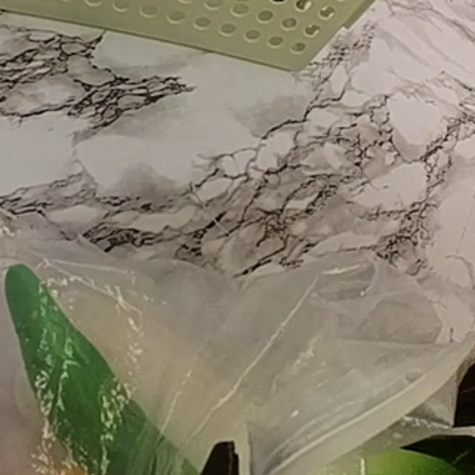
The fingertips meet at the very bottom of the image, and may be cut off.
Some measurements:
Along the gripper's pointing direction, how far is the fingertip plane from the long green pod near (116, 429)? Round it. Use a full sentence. Along where the gripper points, the separation between its tips and the long green pod near (116, 429) is 4 cm.
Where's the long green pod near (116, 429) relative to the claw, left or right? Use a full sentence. To reach the long green pod near (116, 429), the hand has to go left.
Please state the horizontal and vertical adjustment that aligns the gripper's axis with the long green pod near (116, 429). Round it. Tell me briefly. Go 4 cm left and 4 cm down.
